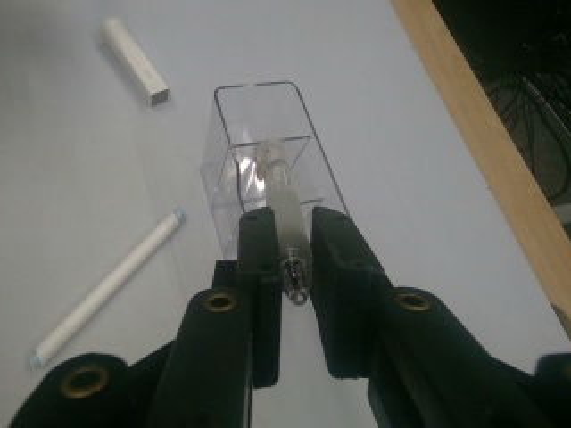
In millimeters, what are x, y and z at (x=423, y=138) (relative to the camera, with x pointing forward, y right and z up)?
(436, 149, 82)

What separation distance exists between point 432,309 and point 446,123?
1.415 feet

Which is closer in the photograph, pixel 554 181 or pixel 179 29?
pixel 179 29

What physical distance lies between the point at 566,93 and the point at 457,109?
1.657 metres

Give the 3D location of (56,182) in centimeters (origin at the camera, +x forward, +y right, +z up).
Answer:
(29.2, -18.3, 2.5)

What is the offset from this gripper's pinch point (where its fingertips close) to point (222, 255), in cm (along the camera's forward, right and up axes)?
(19.9, -5.0, -2.6)

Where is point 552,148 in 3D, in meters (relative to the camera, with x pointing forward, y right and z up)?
(1.633, 1.051, 0.258)

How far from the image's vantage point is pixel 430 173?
1.375 feet

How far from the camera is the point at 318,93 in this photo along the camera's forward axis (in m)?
0.418

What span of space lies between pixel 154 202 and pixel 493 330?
0.321m

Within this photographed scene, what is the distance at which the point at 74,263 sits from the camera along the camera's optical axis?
274mm

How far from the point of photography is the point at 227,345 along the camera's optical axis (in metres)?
0.060

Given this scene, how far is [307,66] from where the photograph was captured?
0.428 metres

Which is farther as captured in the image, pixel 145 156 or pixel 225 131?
pixel 145 156

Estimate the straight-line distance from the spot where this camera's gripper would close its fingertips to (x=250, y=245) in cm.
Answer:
2.5

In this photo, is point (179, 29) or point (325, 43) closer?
point (179, 29)

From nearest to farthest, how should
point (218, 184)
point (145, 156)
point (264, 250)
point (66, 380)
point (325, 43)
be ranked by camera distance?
point (66, 380)
point (264, 250)
point (218, 184)
point (145, 156)
point (325, 43)

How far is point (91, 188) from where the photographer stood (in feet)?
0.985

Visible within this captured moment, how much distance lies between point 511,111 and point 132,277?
177.0 cm

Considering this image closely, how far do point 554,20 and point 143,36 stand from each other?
163.9 cm

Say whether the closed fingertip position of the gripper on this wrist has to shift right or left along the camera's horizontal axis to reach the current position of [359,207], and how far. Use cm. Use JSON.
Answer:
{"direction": "right", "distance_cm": 7.1}

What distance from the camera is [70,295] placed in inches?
10.44

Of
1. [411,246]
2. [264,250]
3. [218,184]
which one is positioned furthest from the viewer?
[411,246]

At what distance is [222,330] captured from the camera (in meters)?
0.063

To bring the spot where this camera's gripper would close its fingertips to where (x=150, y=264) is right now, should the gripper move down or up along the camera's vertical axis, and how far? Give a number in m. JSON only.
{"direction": "down", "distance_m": 0.031}

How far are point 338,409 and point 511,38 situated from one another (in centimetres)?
165.0

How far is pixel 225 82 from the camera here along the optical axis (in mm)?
385
